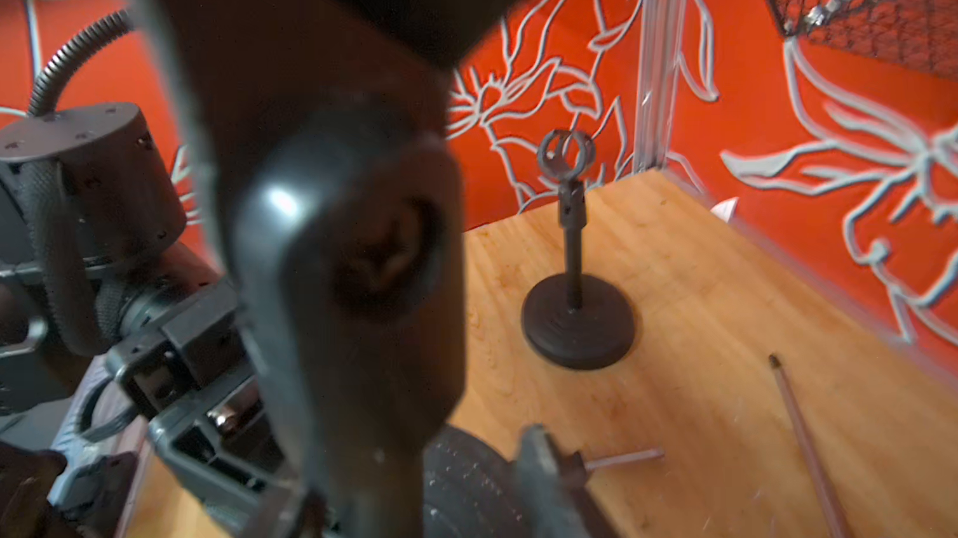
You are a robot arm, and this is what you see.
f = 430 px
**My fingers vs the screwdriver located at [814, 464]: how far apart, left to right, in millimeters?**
290 millimeters to the right.

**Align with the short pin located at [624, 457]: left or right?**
Right.

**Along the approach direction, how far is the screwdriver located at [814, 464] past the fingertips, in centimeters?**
Approximately 14.8 centimeters.

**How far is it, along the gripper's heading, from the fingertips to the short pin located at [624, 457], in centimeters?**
Approximately 16.8 centimeters.

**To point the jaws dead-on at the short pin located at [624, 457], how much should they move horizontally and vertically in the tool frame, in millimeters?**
160 millimeters to the right, 241 millimeters down.

